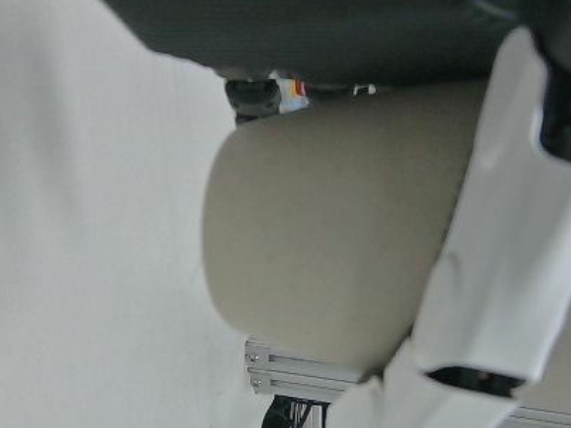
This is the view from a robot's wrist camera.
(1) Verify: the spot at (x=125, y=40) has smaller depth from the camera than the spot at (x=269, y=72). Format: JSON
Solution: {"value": false}
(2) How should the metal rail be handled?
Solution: Grip it firmly along its straight sides and avoid knocking its ends.
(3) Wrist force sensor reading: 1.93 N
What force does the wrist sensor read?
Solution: 1.93 N
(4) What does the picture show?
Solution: A blurry close-up of a large rounded panel beside white and black parts, with a metal rail below and a pale surface to the left.
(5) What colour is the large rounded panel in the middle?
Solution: Greyish beige
